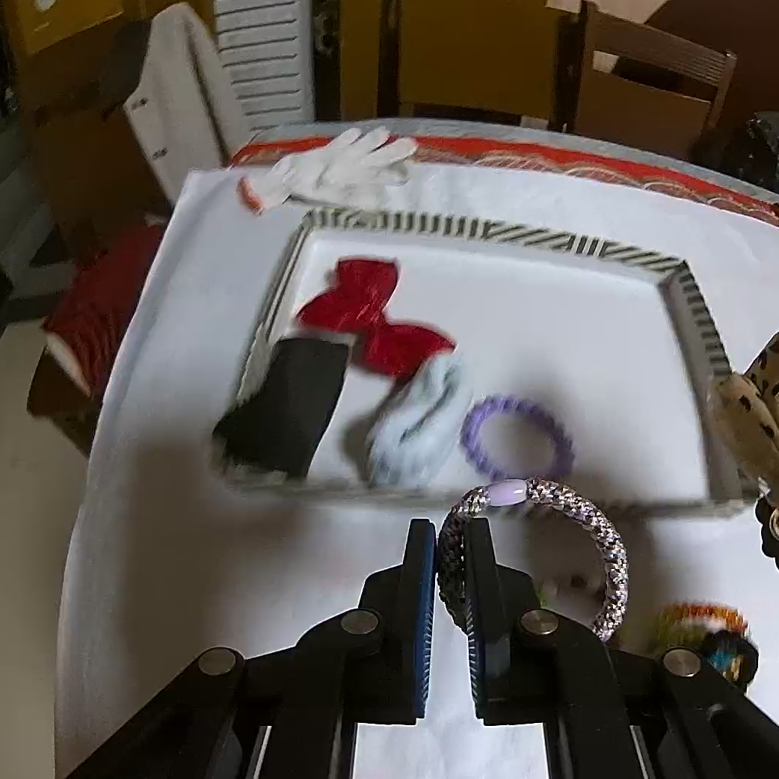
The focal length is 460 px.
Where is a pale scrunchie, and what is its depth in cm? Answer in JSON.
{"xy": [414, 433], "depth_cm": 23.2}
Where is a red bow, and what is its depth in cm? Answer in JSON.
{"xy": [352, 305], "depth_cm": 30.6}
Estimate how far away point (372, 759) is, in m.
0.189
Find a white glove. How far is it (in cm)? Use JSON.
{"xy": [352, 170], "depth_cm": 41.5}
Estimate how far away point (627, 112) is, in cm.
76.5
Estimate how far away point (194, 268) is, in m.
0.344
